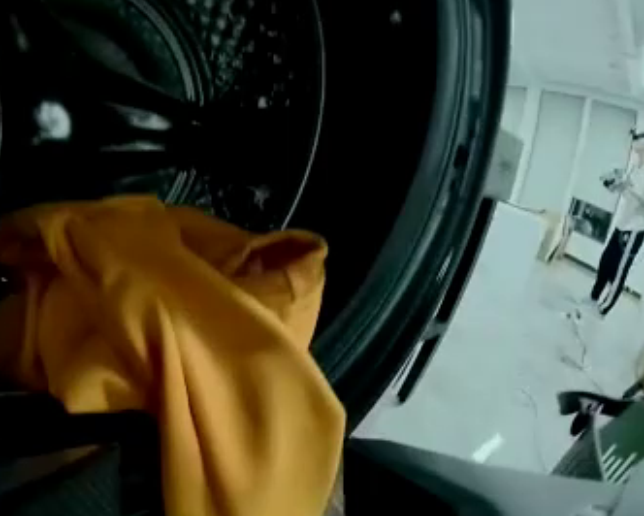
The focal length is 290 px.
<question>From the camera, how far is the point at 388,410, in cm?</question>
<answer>93.0 cm</answer>
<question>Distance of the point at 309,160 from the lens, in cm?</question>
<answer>21.5 cm</answer>
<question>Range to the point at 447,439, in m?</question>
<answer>0.867 m</answer>
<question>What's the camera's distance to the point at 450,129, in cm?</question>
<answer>16.7 cm</answer>
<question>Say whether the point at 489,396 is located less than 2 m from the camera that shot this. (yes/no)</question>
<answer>yes</answer>
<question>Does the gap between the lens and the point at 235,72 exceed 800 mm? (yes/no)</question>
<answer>no</answer>
